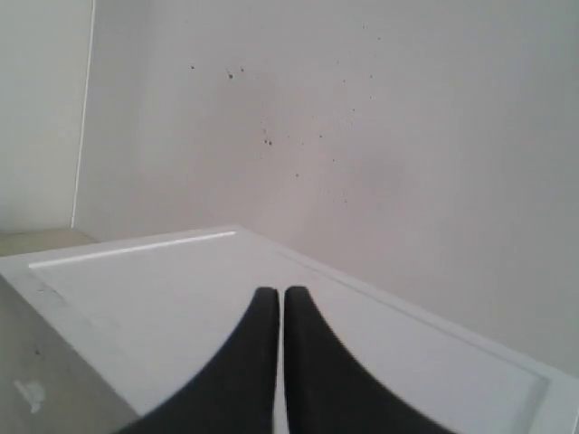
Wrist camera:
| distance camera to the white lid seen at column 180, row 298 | 12.6 inches |
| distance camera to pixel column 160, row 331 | 10.8 inches |
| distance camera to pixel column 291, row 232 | 26.3 inches |
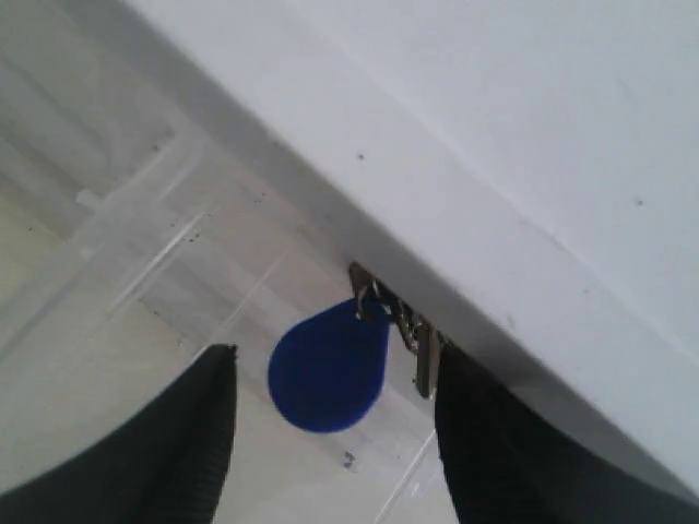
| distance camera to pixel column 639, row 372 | 3.8 inches |
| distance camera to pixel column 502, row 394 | 3.7 inches |
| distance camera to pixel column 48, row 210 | 11.1 inches |
